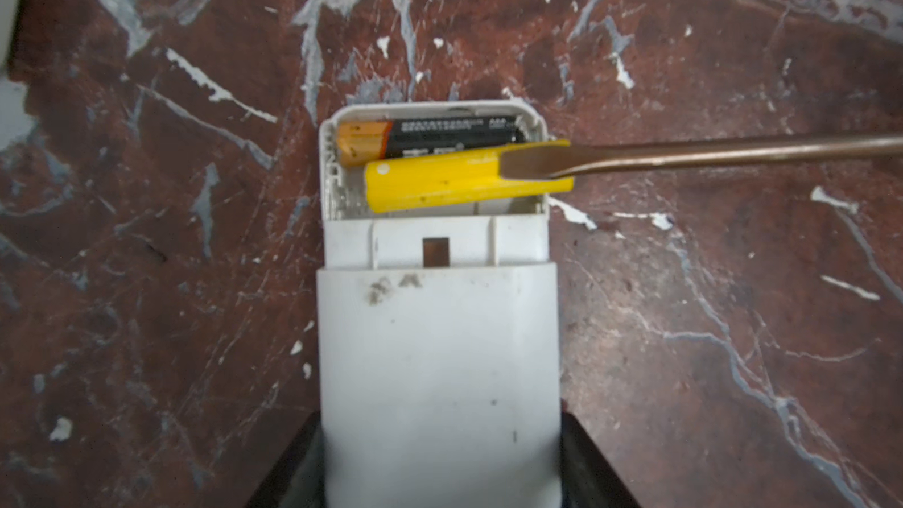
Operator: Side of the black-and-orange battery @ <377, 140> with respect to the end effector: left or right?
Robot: left
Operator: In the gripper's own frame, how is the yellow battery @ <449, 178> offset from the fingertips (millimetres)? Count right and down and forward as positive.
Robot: [+1, -58, +14]
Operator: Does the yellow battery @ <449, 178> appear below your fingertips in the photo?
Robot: no
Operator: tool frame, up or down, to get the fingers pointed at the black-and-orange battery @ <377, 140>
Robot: up
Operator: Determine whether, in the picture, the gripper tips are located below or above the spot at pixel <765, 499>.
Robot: above
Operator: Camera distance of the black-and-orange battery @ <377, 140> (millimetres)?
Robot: 84
